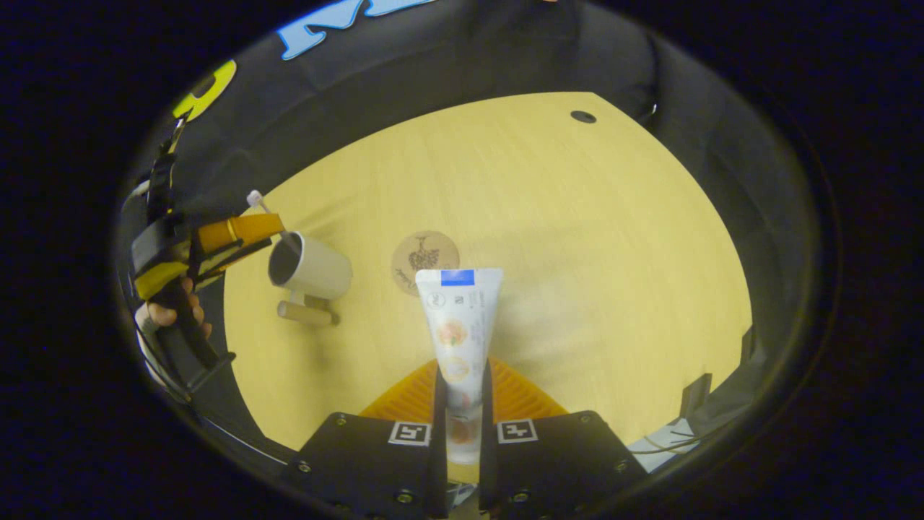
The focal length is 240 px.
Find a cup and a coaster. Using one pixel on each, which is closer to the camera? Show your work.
Cup: pixel (309, 269), depth ≈ 25.4 cm
Coaster: pixel (428, 251), depth ≈ 32.9 cm
Depths: 25.4 < 32.9
Closer: cup
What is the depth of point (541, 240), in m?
0.30
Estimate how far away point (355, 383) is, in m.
0.29
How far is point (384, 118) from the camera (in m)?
0.42
